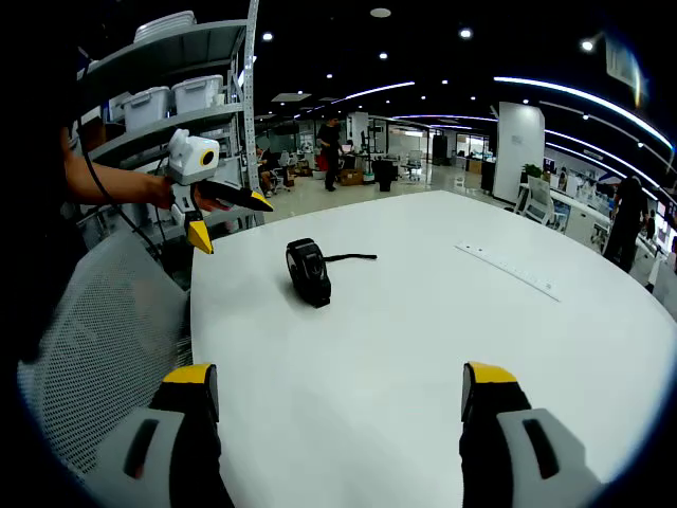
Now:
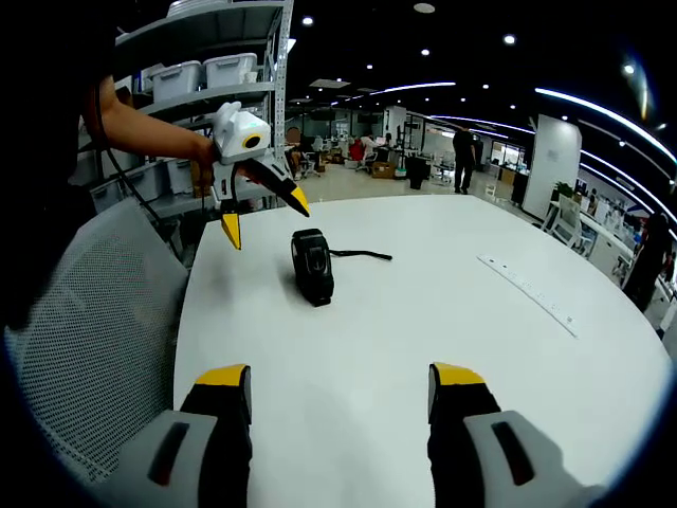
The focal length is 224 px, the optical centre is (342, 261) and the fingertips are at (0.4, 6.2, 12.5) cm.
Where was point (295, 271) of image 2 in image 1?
[292, 279]
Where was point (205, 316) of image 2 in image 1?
[210, 332]
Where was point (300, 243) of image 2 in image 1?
[297, 252]
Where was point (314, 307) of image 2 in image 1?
[316, 309]
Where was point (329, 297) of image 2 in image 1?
[329, 297]
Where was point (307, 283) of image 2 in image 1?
[306, 287]
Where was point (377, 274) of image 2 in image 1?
[367, 274]
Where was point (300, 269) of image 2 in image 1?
[298, 275]
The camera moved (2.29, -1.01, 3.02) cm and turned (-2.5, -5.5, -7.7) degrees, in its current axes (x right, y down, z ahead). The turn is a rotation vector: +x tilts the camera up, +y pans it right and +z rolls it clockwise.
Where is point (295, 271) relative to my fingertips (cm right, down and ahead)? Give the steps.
In image 1: (292, 279)
Lens distortion: small
Corrected for the turn = (292, 279) rotated by (2.5, 5.5, 7.7) degrees = (313, 264)
Parallax in x = 313 - 295 = 18 px
Pixels from centre = 313 - 342 = -29 px
Depth = (focal length * move right - pixels from centre * move ahead) / parallax = (224 * 2.29 - (-29) * 3.02) / 18 = (512.96 - (-87.58)) / 18 = 600.54 / 18 = 33.4 cm
Right of the camera ~ -7.2 cm
Down from the camera ~ 1.4 cm
Offset = (right, down, depth) - fingertips = (-7.2, 1.4, 33.4) - (0.4, 6.2, 12.5) = (-7.6, -4.8, 20.9) cm
Would the fingertips close on that exact spot? no
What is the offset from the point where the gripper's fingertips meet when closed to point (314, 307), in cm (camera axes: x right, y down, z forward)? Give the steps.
In image 1: (316, 309)
Lens distortion: small
Corrected for the turn = (316, 309) rotated by (2.5, 5.5, 7.7) degrees = (332, 296)
Parallax in x = 332 - 314 = 18 px
Pixels from centre = 332 - 342 = -10 px
Depth = (focal length * move right - pixels from centre * move ahead) / parallax = (224 * 2.29 - (-10) * 3.02) / 18 = (512.96 - (-30.2)) / 18 = 543.16 / 18 = 30.2 cm
Right of the camera ~ -3.9 cm
Down from the camera ~ 6.3 cm
Offset = (right, down, depth) - fingertips = (-3.9, 6.3, 30.2) - (0.4, 6.2, 12.5) = (-4.3, 0.1, 17.7) cm
Would the fingertips close on that exact spot? no
